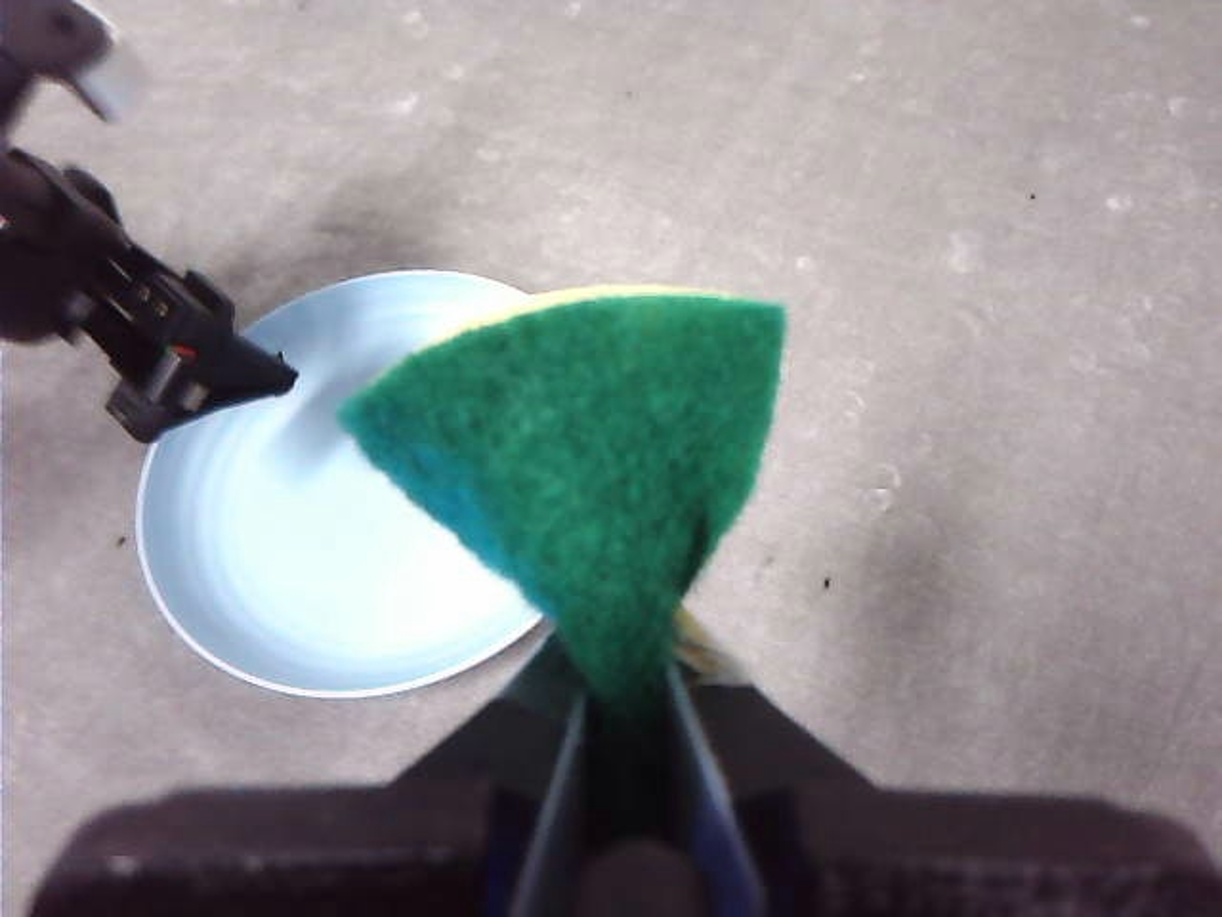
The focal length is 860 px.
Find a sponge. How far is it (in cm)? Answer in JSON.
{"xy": [579, 434], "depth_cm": 9.7}
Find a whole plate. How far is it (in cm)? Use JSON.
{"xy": [294, 568], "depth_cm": 35.4}
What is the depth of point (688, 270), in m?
0.42
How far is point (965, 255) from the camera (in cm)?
41.7
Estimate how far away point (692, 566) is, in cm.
10.3
